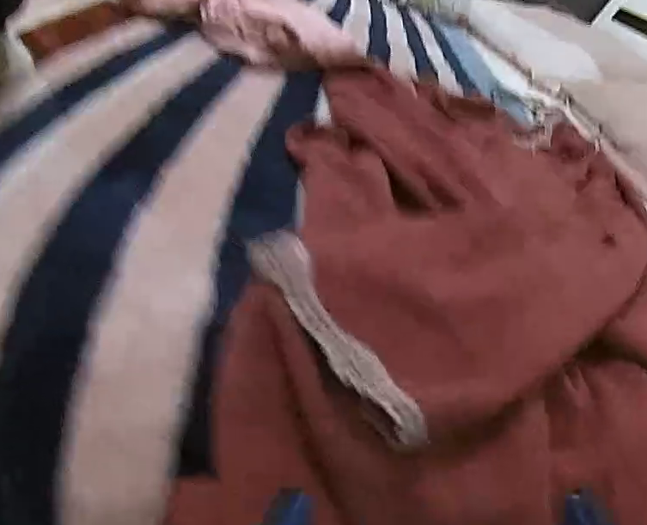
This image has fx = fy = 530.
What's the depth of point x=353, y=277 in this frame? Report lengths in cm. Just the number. 16.9
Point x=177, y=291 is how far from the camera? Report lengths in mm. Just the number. 187
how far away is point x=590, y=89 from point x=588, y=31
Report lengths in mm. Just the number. 513
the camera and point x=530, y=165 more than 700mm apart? Nope.
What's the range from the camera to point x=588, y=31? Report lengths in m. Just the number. 1.163
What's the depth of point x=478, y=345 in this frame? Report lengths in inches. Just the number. 6.5
